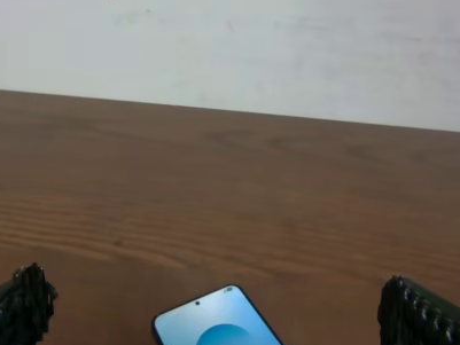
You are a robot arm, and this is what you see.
Am I supposed to move up or down in my camera frame to point at the phone? Reply in plain English. Answer: Down, in the camera frame.
How far does the TCP still need to travel forward to reach the level of the phone? Reply in plain English. Answer: The phone: 112 mm.
